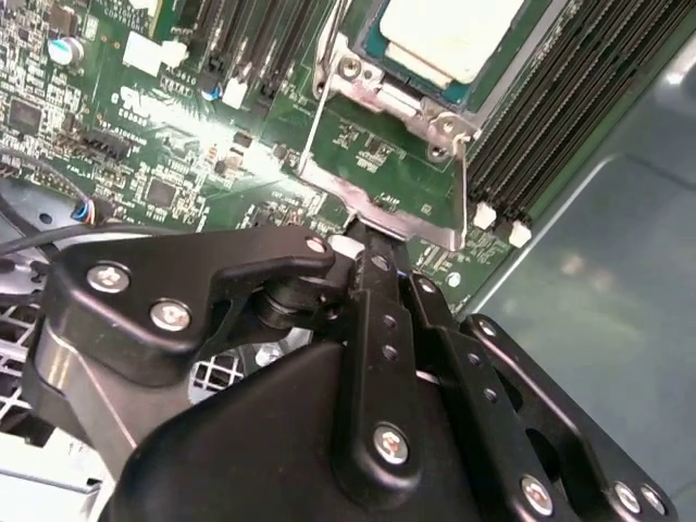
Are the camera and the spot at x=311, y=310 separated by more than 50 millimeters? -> yes
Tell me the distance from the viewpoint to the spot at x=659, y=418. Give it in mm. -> The camera is 127 millimeters from the spot at x=659, y=418.
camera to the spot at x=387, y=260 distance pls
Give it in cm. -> It's roughly 13.2 centimeters from the lens.
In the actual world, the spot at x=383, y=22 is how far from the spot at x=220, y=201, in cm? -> 10.2 centimeters or so.
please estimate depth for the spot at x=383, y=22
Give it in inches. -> Estimated at 6.1 inches.
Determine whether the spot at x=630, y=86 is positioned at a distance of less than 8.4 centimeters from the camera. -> no
